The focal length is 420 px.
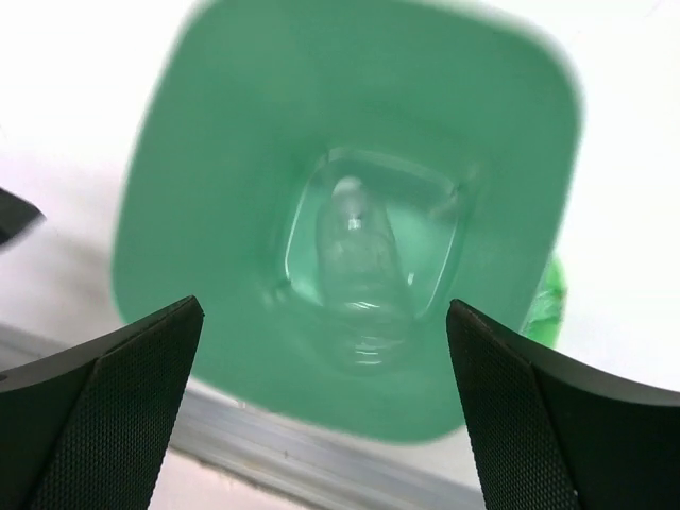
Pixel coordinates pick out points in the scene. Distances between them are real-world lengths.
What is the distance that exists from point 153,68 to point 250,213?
28.1 centimetres

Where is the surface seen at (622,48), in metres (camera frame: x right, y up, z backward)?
(0.285, 0.216, -0.416)

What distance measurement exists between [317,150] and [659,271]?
1.190ft

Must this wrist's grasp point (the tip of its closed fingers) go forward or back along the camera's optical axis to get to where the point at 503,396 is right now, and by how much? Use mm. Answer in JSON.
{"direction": "back", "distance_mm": 50}

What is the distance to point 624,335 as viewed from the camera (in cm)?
41.2

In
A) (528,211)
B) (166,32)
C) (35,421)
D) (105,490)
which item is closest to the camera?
(35,421)

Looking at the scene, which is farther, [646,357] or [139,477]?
[646,357]

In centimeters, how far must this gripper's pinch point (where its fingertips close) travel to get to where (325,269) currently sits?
30.5

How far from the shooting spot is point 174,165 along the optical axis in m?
0.240

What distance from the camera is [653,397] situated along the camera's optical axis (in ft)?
0.214

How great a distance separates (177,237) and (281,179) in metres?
0.160

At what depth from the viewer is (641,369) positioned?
410mm

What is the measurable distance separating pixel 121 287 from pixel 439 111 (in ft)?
0.770

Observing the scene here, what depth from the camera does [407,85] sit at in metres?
0.278

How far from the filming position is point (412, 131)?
35.2cm

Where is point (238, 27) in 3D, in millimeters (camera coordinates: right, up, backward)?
(-55, 127, -223)

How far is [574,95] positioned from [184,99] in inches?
7.71

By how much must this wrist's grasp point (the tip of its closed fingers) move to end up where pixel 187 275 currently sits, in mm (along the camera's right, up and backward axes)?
(-91, 7, -115)

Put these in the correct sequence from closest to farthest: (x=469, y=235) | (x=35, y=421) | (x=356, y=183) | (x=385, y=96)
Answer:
(x=35, y=421)
(x=385, y=96)
(x=469, y=235)
(x=356, y=183)

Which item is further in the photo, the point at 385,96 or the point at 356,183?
the point at 356,183

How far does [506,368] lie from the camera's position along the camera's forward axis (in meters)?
0.098

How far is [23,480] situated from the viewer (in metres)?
0.069

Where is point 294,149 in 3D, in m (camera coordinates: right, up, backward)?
(-0.042, 0.104, -0.386)

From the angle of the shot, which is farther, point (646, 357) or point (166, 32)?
point (166, 32)

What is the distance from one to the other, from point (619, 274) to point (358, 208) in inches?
10.74

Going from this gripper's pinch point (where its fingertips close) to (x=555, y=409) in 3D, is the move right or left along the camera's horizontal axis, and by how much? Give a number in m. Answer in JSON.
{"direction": "right", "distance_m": 0.046}

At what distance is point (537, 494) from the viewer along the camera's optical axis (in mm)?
83
